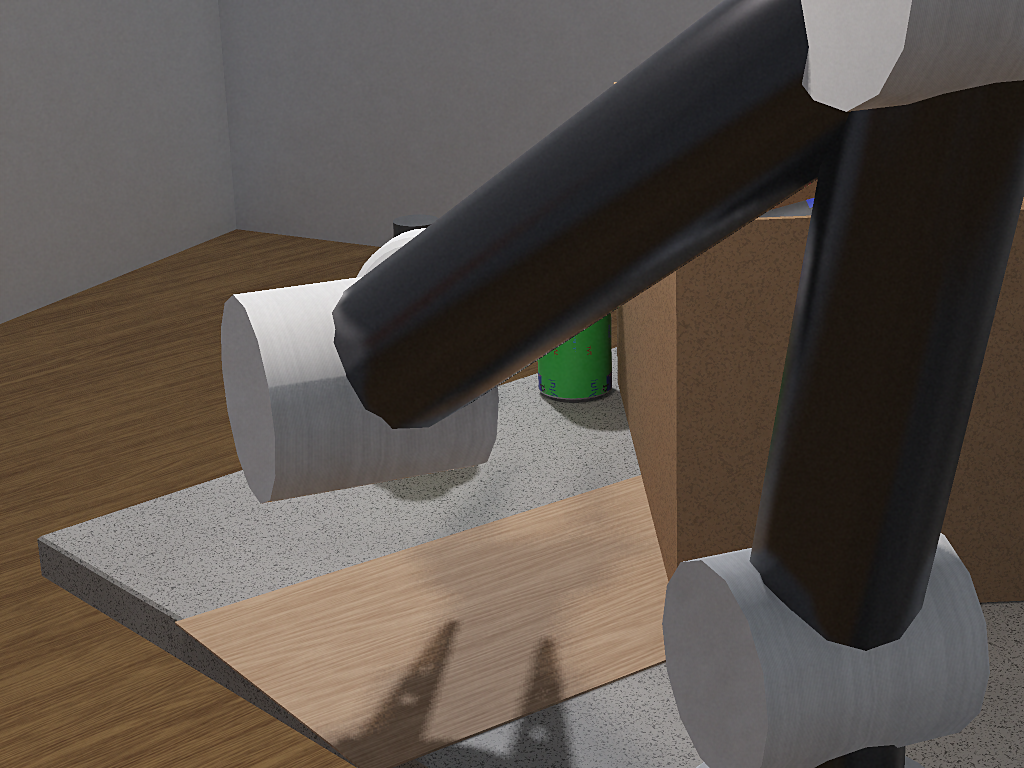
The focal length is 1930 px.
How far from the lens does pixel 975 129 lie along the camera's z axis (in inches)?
24.18

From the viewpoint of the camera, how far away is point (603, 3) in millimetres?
4443

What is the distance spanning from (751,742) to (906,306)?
19.2 cm

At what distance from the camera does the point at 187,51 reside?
4.895m

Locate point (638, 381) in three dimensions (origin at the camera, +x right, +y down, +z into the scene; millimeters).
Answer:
(81, -2, 1231)

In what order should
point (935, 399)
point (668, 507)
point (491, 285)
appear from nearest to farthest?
point (935, 399) → point (491, 285) → point (668, 507)

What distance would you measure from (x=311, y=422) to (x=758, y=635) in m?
0.204

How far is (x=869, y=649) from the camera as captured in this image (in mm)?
739

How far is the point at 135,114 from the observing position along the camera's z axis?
4752mm

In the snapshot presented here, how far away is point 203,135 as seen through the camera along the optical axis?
499.8 centimetres

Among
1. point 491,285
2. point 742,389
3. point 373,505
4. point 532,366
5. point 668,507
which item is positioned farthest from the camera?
point 532,366

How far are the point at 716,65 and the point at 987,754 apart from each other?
1.346ft

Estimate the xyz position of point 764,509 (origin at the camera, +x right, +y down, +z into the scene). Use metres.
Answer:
(0.096, 0.048, 0.737)

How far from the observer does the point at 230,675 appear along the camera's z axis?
1.038 metres

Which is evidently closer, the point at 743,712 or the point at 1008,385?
the point at 743,712

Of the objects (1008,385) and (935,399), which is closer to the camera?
(935,399)

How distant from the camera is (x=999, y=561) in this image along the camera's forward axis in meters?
1.044

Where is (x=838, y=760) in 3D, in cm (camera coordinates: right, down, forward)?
(12.9, 14.8, 76.1)

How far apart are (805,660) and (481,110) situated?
4039mm

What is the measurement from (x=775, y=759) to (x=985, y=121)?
264 millimetres

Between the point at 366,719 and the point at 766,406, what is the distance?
0.263 m

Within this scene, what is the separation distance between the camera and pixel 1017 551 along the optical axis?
1.043 metres
